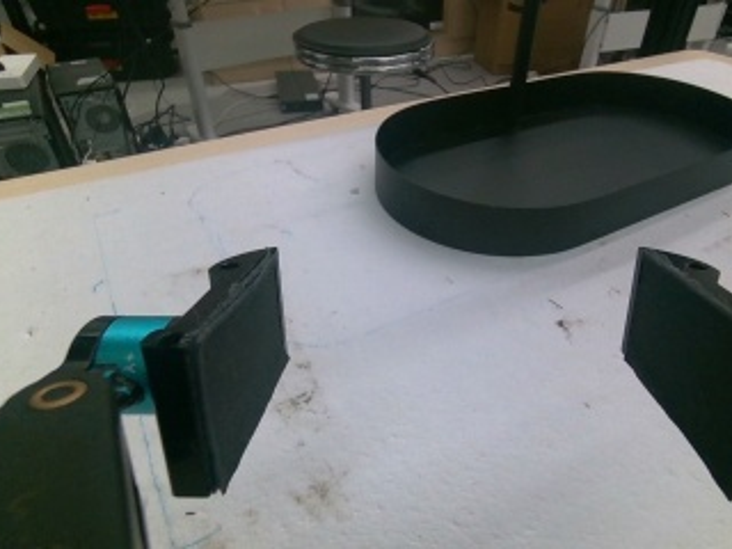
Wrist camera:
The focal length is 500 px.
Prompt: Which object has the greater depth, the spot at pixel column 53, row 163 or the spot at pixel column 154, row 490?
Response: The spot at pixel column 53, row 163

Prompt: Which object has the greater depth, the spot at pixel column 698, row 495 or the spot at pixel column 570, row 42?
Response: The spot at pixel column 570, row 42

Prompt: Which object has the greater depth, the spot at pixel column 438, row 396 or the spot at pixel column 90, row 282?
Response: The spot at pixel column 90, row 282

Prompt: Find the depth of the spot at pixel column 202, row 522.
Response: 16 cm

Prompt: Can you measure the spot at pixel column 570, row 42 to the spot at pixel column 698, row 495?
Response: 233 cm

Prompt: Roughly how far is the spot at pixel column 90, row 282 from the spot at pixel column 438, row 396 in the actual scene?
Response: 18 cm

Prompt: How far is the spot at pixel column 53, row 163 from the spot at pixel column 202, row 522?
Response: 130 cm

